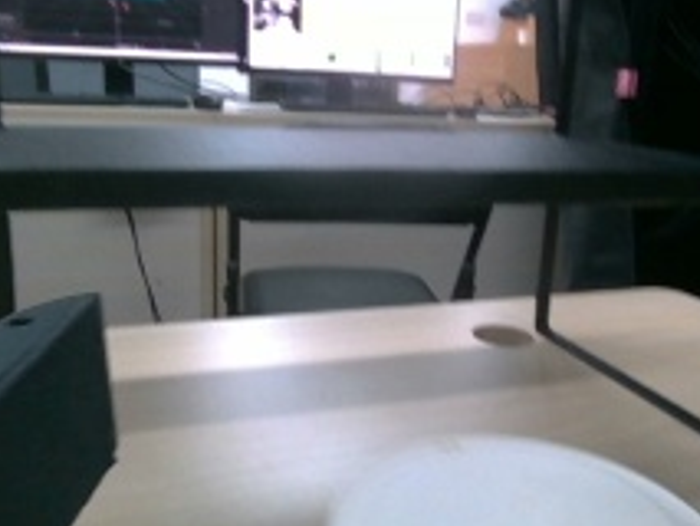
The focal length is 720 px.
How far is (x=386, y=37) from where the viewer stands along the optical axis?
191.9 centimetres

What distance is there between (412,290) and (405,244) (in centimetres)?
19.7

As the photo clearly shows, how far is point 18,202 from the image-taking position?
25.5 cm

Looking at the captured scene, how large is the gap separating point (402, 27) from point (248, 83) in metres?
0.44

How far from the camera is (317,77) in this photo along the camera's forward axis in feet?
6.28

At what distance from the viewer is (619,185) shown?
351mm

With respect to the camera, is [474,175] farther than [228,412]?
No

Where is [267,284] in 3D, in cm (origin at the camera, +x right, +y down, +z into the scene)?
(-16.6, 4.4, 145.2)

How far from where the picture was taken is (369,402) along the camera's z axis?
1.506 ft

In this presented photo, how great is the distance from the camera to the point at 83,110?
1.48 m

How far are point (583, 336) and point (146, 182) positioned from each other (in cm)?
44.5

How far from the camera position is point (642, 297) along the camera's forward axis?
0.72m

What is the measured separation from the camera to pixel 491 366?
533mm

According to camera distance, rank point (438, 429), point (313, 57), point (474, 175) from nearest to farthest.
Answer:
point (474, 175)
point (438, 429)
point (313, 57)

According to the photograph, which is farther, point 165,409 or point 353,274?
point 353,274

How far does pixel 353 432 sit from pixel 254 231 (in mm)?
1125

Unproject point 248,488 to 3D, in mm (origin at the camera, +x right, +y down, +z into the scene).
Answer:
(-51, 114, 358)

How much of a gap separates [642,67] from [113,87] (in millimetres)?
1267

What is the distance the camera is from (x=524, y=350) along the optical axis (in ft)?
1.85

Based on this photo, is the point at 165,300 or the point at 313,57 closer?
the point at 165,300

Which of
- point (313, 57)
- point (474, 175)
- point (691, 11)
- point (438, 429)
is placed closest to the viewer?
point (474, 175)

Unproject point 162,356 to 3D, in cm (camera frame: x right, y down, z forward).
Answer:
(-13.5, 6.8, 51.7)

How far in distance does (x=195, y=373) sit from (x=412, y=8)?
1.63m
